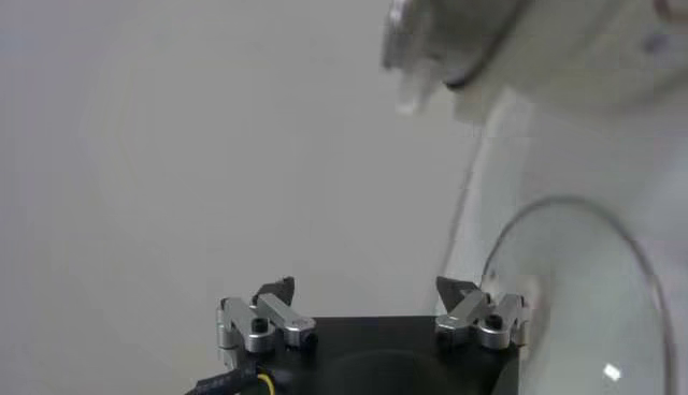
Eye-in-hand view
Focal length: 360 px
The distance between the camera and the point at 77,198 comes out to 663 mm.
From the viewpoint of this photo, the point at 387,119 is 635 mm away.
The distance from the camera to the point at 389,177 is 657 mm.
